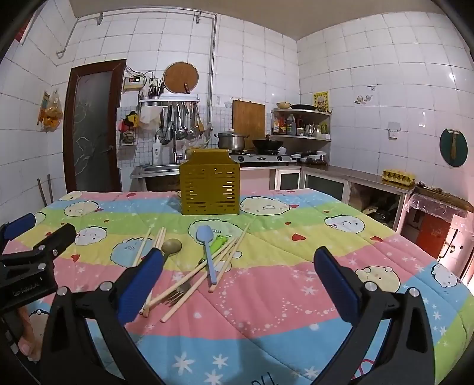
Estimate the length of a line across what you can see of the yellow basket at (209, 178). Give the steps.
Real size ≈ 14.9 cm
Edges: (179, 181), (239, 181)
Size in the image = 239 - 179 = 60 px
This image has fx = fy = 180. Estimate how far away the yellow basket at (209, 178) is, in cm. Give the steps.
Distance from the camera = focal length · real size / size in the image = 180 · 14.9 / 60 = 44.7 cm
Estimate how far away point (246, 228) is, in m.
0.377
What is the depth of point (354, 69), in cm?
138.9
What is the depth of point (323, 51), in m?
1.657
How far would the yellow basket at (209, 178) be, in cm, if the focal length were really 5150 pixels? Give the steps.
Distance from the camera = focal length · real size / size in the image = 5150 · 14.9 / 60 = 1278.9 cm
